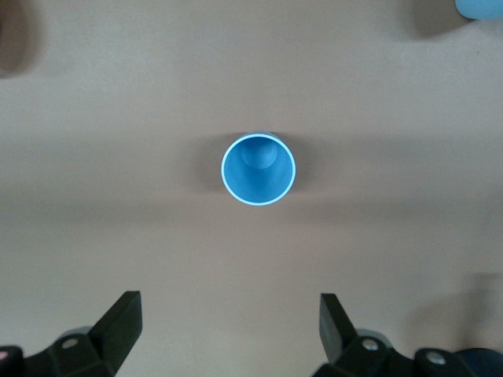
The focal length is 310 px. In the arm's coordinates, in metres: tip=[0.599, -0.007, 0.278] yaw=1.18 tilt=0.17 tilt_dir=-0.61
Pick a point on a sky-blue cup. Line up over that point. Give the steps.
Sky-blue cup: at (257, 162)
Going straight down, the gripper lands at: (248, 195)
Offset right in the picture ≈ 0.009 m
Offset up in the picture ≈ 0.019 m
Picture right, in the arm's axes = (cos(yaw), sin(yaw)) = (cos(1.18), sin(1.18)) = (0.381, 0.925)
Picture up, in the arm's axes = (-sin(yaw), cos(yaw)) = (-0.925, 0.381)
Move = offset right × picture right + offset up × picture up = 0.009 × (0.381, 0.925) + 0.019 × (-0.925, 0.381) = (-0.014, 0.016) m
New position = tip + move = (0.599, -0.007) + (-0.014, 0.016) = (0.585, 0.009) m
Length of the move = √((-0.014)² + 0.016²) = 0.021 m
Lined up before the move (within 0.02 m)? 0.021 ≥ 0.02, so no
